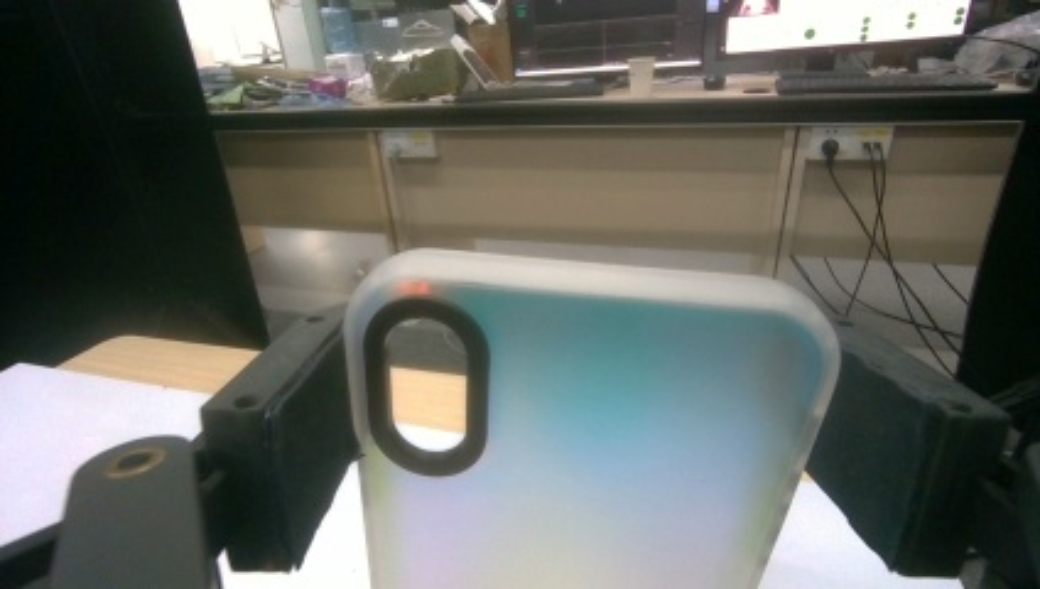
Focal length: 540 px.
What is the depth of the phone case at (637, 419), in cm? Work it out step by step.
True span ≈ 7.0 cm
Edges: (354, 419), (820, 419)
Span in pixels = 820 − 354 = 466 px
Depth = focal length × true span ÷ span in pixels = 540 × 7.0 ÷ 466 = 8.1 cm
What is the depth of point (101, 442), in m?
0.427
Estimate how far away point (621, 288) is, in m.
0.072
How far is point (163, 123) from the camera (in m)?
1.262
